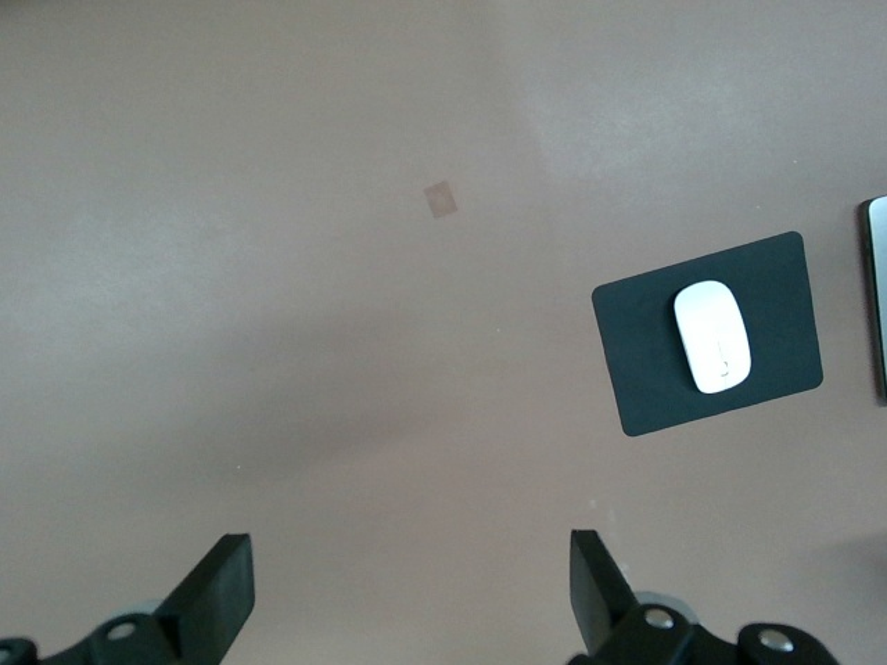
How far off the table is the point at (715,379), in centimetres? Approx. 1.5 centimeters
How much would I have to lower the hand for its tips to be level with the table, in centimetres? Approx. 37.2 centimeters
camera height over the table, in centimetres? Approx. 51.9 centimeters
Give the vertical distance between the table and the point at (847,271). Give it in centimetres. Approx. 0.0 centimeters
